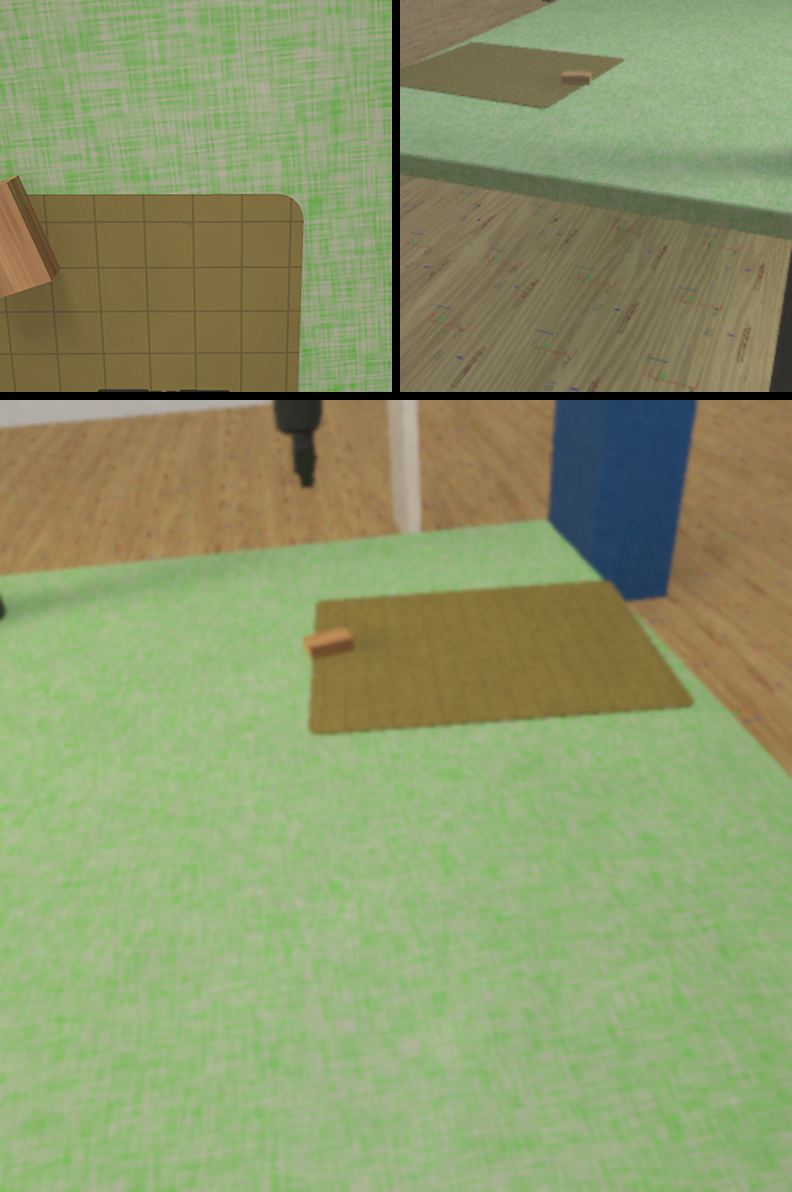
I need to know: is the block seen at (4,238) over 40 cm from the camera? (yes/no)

no

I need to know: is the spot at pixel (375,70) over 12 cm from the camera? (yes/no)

yes

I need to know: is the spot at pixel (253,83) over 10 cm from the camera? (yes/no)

yes

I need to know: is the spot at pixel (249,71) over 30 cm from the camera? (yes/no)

no

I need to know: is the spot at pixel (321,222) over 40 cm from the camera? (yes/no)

no

